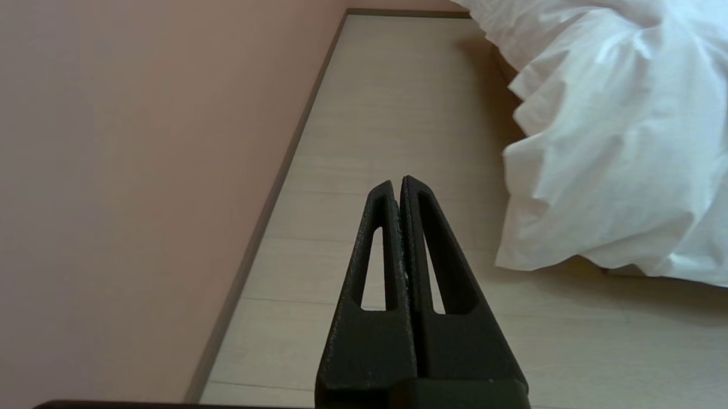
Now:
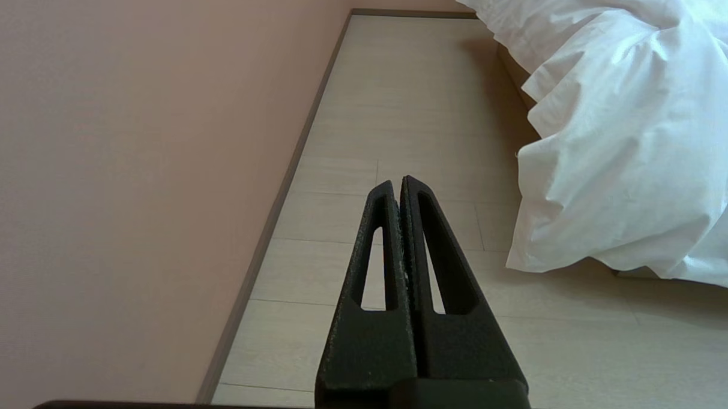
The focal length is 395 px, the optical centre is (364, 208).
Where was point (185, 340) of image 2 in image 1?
[173, 338]
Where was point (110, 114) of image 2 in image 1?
[92, 113]
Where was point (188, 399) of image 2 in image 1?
[176, 398]
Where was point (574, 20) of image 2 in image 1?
[562, 19]
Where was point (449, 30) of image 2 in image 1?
[444, 29]
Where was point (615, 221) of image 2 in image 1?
[601, 219]
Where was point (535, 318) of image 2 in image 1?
[525, 316]
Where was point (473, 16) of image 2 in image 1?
[467, 15]
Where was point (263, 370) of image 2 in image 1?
[253, 368]
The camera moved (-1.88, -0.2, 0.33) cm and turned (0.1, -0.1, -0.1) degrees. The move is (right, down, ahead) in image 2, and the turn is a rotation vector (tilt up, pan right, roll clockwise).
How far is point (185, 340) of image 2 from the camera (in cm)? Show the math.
Same point in image 1: (173, 338)
Lens distortion: small
With the camera's turn undone = (173, 338) rotated by (-0.1, 0.1, 0.1) degrees = (174, 338)
Shift in x = 174 - 185 = -11 px
Pixels from centre = 174 - 364 = -190 px
Depth = (focal length * move right - pixels from centre * move ahead) / shift = (395 * (-1.88) - (-190) * 0.33) / (-11) = (-742.6 - (-62.7)) / (-11) = -679.9 / (-11) = 61.8 cm
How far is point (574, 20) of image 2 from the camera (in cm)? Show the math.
Same point in image 1: (562, 19)
Lens distortion: small
With the camera's turn undone = (562, 19) rotated by (-0.1, 0.1, 0.1) degrees = (563, 20)
Shift in x = 563 - 574 = -11 px
Pixels from centre = 563 - 364 = 199 px
Depth = (focal length * move right - pixels from centre * move ahead) / shift = (395 * (-1.88) - 199 * 0.33) / (-11) = (-742.6 - 65.67) / (-11) = -808.27 / (-11) = 73.5 cm
